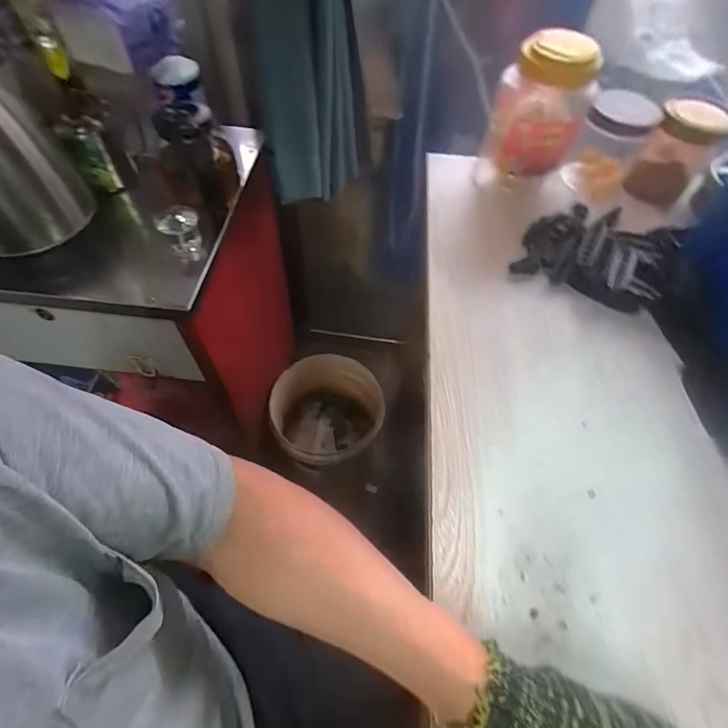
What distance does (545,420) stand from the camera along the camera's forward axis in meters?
0.41

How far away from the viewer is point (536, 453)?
392 mm

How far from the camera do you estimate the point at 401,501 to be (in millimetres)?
1107

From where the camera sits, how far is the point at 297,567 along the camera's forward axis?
29.3 cm

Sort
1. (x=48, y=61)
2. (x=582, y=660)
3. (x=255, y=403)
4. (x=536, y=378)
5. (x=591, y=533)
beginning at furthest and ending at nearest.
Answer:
(x=255, y=403)
(x=48, y=61)
(x=536, y=378)
(x=591, y=533)
(x=582, y=660)

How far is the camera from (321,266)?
1271 mm

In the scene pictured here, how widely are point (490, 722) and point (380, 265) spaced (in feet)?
3.76

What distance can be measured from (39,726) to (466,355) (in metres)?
0.41

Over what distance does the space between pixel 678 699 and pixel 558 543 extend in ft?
0.38

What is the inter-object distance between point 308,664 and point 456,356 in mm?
353

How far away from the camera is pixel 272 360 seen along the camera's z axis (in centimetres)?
100.7

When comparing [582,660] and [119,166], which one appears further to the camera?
[119,166]

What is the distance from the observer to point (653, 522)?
359mm

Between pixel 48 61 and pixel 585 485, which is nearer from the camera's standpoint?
pixel 585 485

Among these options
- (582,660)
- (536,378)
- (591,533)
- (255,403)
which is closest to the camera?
(582,660)

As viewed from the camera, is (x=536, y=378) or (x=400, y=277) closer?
(x=536, y=378)

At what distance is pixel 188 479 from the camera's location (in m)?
0.29

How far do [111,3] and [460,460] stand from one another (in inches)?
23.30

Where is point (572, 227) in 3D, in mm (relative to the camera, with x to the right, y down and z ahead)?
(258, -169, 532)

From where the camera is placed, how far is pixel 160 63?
0.56m

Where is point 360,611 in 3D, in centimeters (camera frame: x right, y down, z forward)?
(-0.2, 15.7, 27.2)

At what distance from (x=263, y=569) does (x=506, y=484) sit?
0.21 meters

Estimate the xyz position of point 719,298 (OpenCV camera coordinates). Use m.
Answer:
(0.356, -0.065, 0.430)
